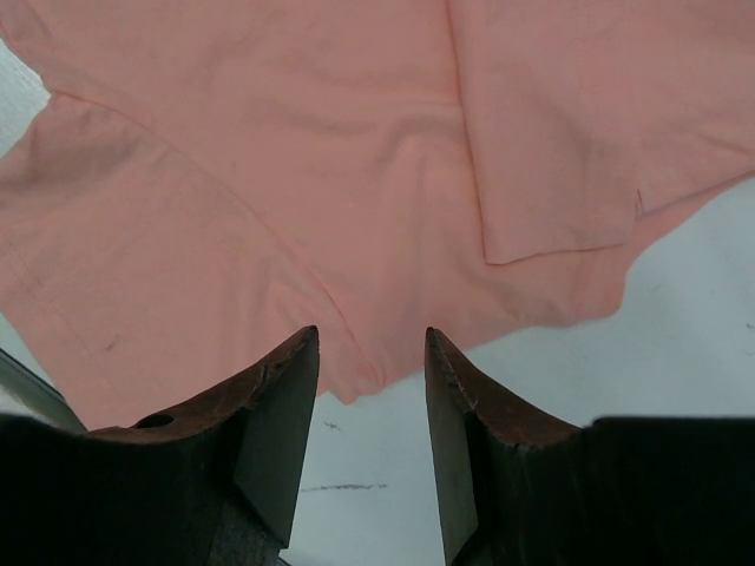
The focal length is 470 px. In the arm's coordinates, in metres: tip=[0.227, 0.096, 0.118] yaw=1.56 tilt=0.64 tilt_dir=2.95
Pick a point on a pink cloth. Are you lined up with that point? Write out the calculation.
Pink cloth: at (242, 171)
Spot straight below the gripper: (353, 266)
Offset right in the picture ≈ -0.055 m
Offset up in the picture ≈ 0.050 m
Picture right, in the arm's axes = (cos(yaw), sin(yaw)) = (cos(1.56), sin(1.56)) = (0.011, 1.000)
Picture up, in the arm's axes = (-sin(yaw), cos(yaw)) = (-1.000, 0.011)
Move = offset right × picture right + offset up × picture up = -0.055 × (0.011, 1.000) + 0.050 × (-1.000, 0.011) = (-0.051, -0.054) m
New position = tip + move = (0.227, 0.096) + (-0.051, -0.054) = (0.176, 0.042) m
Distance to move = √((-0.051)² + (-0.054)²) = 0.074 m
Lined up (within 0.02 m)? 0.074 ≥ 0.02, so no
